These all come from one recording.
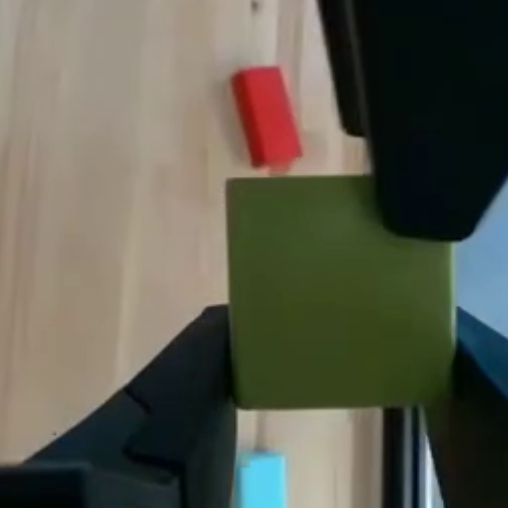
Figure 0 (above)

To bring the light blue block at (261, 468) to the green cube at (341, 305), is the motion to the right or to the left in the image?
right

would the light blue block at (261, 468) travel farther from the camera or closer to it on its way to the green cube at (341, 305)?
closer

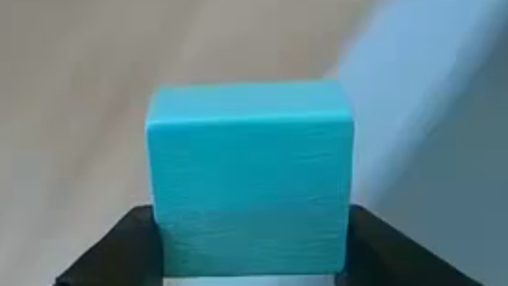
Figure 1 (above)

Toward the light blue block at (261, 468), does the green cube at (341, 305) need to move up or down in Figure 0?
down

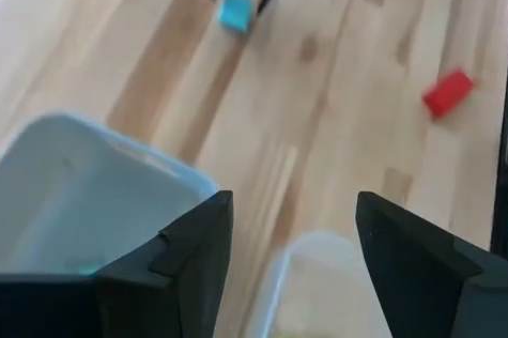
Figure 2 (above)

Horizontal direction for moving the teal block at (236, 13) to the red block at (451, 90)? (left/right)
right

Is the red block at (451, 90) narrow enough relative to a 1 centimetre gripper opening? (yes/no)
no

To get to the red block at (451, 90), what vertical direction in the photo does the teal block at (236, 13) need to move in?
down

